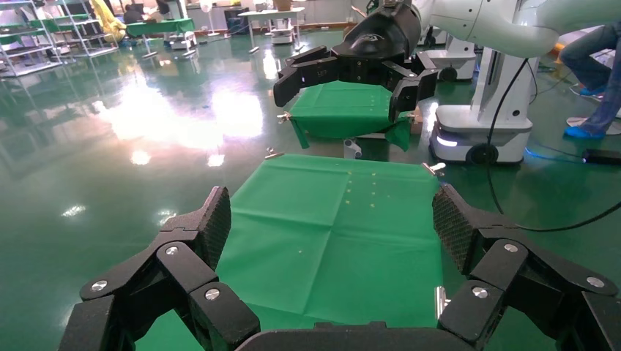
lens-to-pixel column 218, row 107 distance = 12 ft.
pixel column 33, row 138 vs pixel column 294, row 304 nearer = Pixel column 294, row 304.
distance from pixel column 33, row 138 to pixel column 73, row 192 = 4 ft.
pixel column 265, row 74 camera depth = 15 ft.
